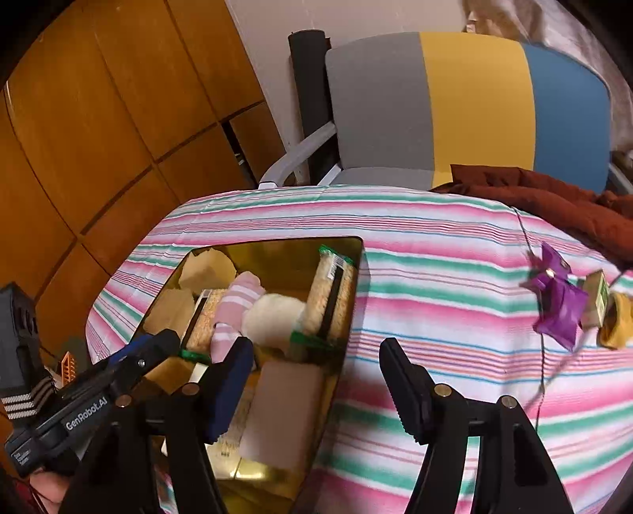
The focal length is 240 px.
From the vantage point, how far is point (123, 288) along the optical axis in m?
0.458

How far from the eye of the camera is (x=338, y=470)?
14.8 cm

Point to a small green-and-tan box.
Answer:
(596,297)

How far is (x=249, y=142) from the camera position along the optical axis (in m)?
1.074

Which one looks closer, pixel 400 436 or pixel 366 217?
pixel 400 436

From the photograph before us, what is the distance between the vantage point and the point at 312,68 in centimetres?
73.7

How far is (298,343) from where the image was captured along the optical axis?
19.7cm

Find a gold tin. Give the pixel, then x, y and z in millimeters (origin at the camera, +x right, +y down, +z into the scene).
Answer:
(348, 243), at (35, -34, 249)

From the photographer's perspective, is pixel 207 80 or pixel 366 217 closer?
pixel 366 217

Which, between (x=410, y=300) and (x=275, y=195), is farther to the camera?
(x=275, y=195)

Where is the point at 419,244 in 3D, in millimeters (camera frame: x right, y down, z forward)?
(129, -40, 281)

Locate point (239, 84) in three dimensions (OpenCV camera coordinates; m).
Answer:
(-0.380, -0.975, 0.897)

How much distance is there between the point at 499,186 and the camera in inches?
13.72

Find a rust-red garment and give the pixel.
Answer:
[554,198]

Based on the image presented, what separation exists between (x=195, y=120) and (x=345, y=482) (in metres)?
1.162

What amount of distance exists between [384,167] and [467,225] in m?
0.649

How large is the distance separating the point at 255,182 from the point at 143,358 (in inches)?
46.73

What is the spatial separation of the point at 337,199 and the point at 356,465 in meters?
0.374

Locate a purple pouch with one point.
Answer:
(558, 301)

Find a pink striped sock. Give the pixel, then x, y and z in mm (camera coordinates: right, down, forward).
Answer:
(237,307), at (-81, 32, 247)

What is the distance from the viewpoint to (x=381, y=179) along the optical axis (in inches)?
30.48

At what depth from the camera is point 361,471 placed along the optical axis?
5.63 inches
